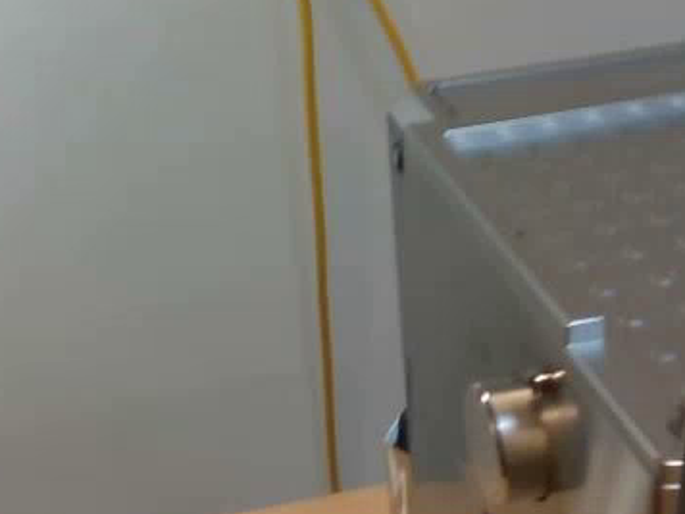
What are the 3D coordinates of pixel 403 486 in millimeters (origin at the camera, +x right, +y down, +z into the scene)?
(35, 132, 676)

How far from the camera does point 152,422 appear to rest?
1.272 metres

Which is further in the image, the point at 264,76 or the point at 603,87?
the point at 264,76

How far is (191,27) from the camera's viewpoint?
3.630 ft

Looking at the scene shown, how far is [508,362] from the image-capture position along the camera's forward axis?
0.364m

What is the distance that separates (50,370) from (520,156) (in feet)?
2.921

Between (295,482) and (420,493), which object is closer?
(420,493)

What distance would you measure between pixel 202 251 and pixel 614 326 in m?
0.914

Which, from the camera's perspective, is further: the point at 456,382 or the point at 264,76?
the point at 264,76

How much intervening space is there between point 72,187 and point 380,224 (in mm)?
323

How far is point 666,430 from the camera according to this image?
0.276 meters

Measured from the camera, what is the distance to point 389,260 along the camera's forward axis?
49.52 inches

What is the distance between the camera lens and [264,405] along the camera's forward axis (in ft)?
4.271

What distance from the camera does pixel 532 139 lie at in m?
0.439

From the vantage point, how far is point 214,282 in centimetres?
122.2

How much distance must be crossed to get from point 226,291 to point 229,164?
0.143 m

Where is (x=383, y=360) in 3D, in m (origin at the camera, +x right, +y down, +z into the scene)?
(0.046, 0.117, 1.314)
